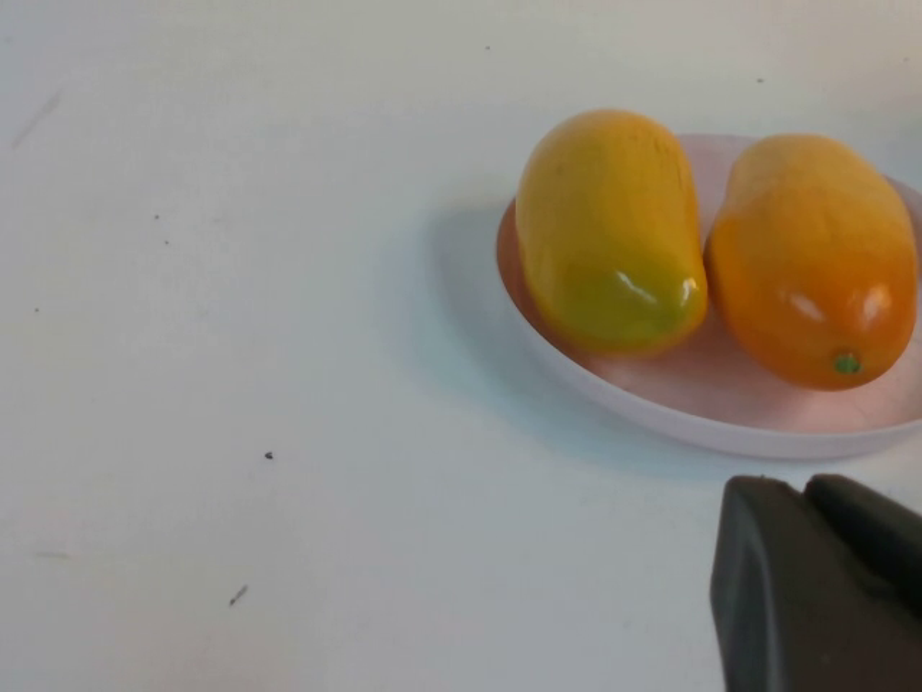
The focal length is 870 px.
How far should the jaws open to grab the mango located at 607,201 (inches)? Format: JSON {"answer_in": 2.5}
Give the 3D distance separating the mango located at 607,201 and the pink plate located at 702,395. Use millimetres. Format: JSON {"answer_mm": 73}
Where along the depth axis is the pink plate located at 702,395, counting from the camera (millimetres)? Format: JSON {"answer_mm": 294}
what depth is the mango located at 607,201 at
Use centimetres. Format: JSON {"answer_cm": 28.6}
